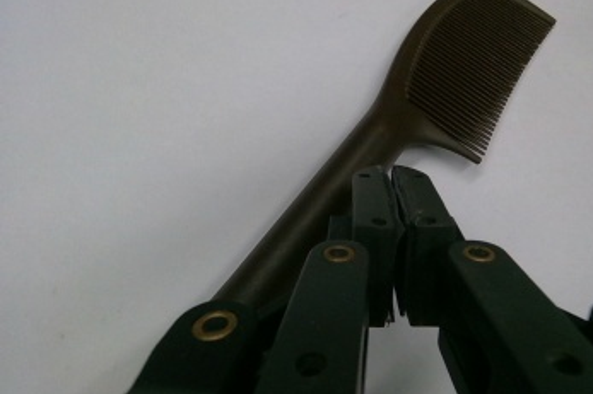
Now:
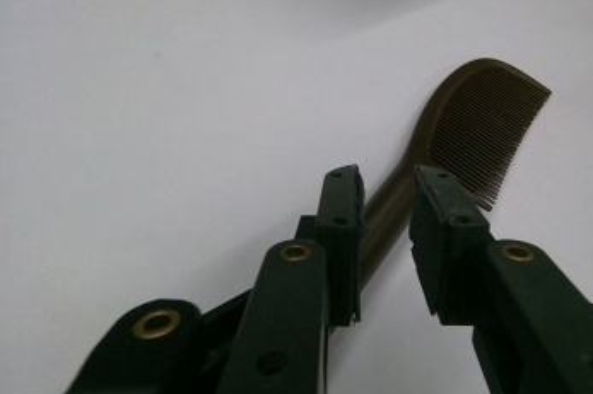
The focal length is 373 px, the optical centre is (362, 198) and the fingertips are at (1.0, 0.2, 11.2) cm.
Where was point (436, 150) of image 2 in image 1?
[416, 93]
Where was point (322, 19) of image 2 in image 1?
out of view
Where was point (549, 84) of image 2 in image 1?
[553, 11]
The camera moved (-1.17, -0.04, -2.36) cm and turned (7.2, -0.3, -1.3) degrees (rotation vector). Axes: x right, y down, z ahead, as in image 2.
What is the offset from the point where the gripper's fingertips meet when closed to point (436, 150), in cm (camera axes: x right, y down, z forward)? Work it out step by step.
In image 1: (416, 93)
Lens distortion: small
Corrected for the turn = (416, 93) rotated by (-7.2, 0.3, 1.3) degrees = (418, 143)
Disparity in x = 418 - 436 = -18 px
Pixels from centre = 418 - 362 = 56 px
Depth = (focal length · move right - pixels from centre · move ahead) / disparity = (373 · (-1.17) - 56 · (-2.36)) / (-18) = (-436.41 - (-132.16)) / (-18) = -304.25 / (-18) = 16.9 cm
Right of the camera = (x - centre x) · depth / focal length = (436 - 362) · 16.9 / 373 = 3.4 cm
Down from the camera = (y - centre y) · depth / focal length = (150 - 198) · 16.9 / 373 = -2.2 cm
Offset = (right, down, depth) - fingertips = (3.4, -2.2, 16.9) - (1.0, 0.2, 11.2) = (2.4, -2.4, 5.7) cm
Is that point where the fingertips would close? no
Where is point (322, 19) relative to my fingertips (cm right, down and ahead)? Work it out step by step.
In image 1: out of view, so can't triangulate
Depth by eye ≈ 22.0 cm
Right of the camera = (x - centre x) · depth / focal length = (322 - 362) · 22.0 / 373 = -2.4 cm
Down from the camera = (y - centre y) · depth / focal length = (19 - 198) · 22.0 / 373 = -10.6 cm
Offset = (right, down, depth) - fingertips = (-2.4, -10.6, 22.0) - (1.0, 0.2, 11.2) = (-3.4, -10.8, 10.8) cm
Is that point where the fingertips would close? no
